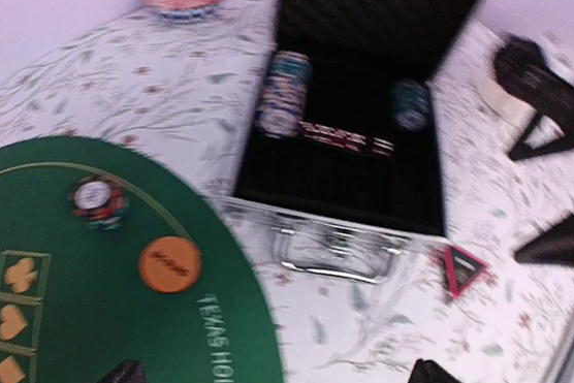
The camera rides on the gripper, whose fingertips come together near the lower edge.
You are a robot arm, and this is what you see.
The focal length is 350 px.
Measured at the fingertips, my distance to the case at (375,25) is 35.5 centimeters.
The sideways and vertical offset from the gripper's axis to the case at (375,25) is 10.3 centimeters right and 11.6 centimeters up.
